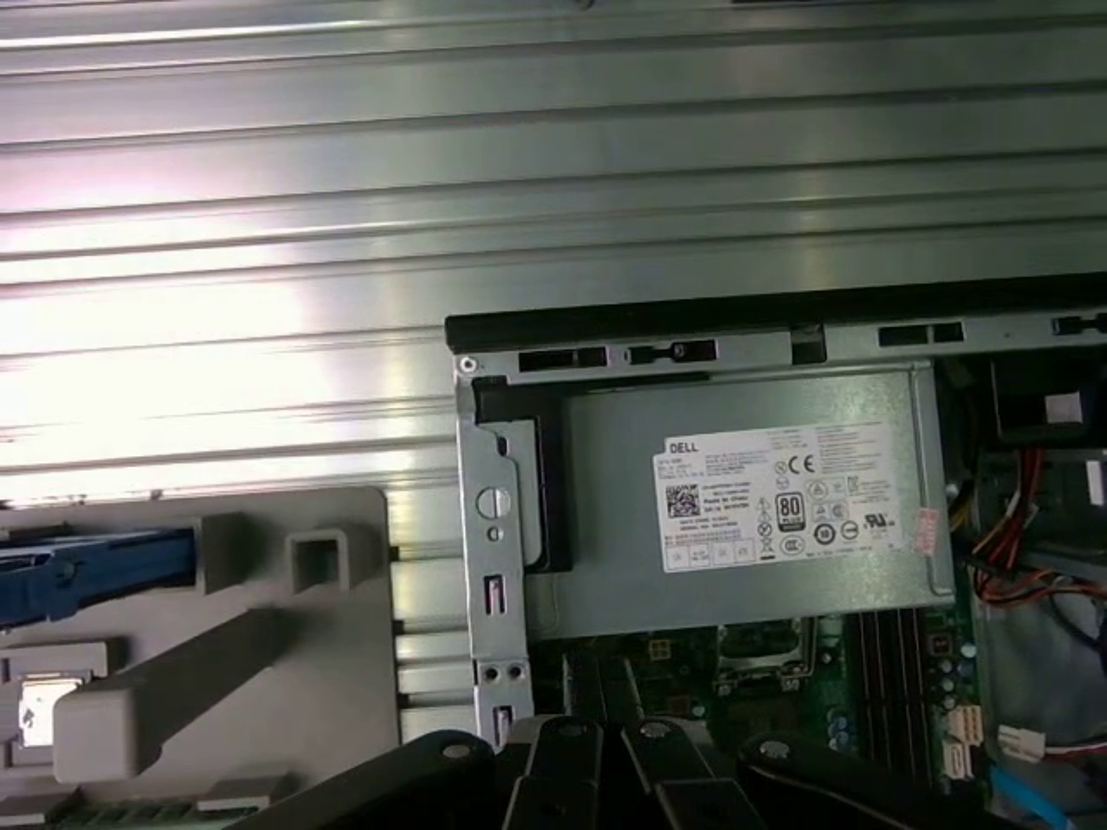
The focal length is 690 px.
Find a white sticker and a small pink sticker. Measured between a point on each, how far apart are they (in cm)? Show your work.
White sticker: pixel (755, 497), depth ≈ 21.7 cm
Small pink sticker: pixel (927, 517), depth ≈ 21.8 cm
Difference in the image plane ≈ 5.7 cm
Depth difference = 21.8 - 21.7 = 0.1 cm
Distance = √(difference in the image plane² + depth difference²) = √(5.7² + 0.1²) = 5.7 cm
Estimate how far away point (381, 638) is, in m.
0.363
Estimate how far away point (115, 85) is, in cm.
38.0
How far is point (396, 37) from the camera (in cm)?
38.4
